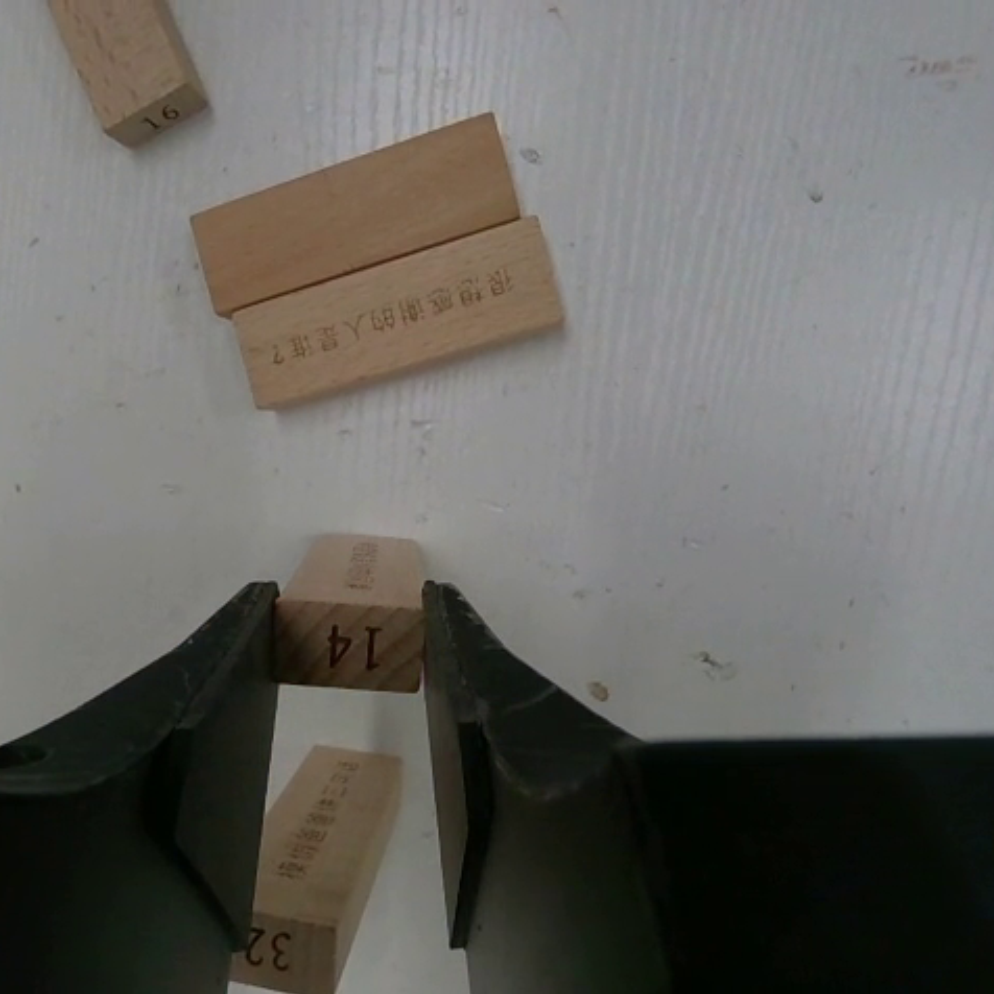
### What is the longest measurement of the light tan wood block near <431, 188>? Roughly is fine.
7 centimeters

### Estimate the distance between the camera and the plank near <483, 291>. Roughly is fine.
18 centimeters

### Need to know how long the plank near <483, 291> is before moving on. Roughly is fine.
7 centimeters

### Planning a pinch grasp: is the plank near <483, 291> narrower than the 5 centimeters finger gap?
Yes

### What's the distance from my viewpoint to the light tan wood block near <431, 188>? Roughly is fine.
18 centimeters

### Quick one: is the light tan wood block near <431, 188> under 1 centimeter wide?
No

